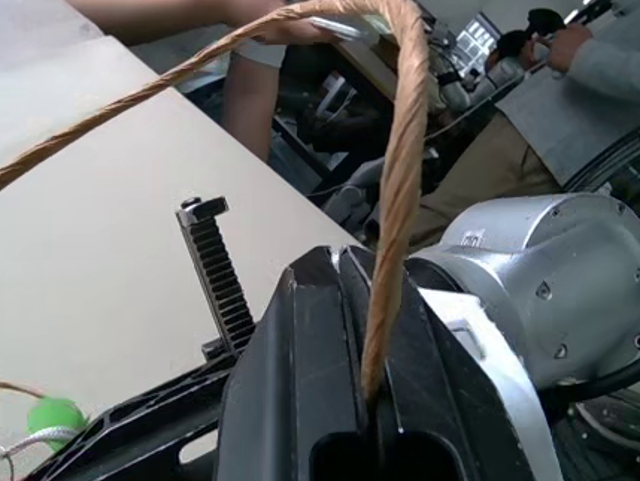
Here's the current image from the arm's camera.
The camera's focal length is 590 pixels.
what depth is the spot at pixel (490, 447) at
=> 6.1 cm.
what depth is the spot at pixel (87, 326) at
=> 29.1 cm.
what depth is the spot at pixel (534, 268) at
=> 19.7 cm.
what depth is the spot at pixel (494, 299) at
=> 18.8 cm.
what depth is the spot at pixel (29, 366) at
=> 25.1 cm.
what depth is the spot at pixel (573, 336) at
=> 20.1 cm.
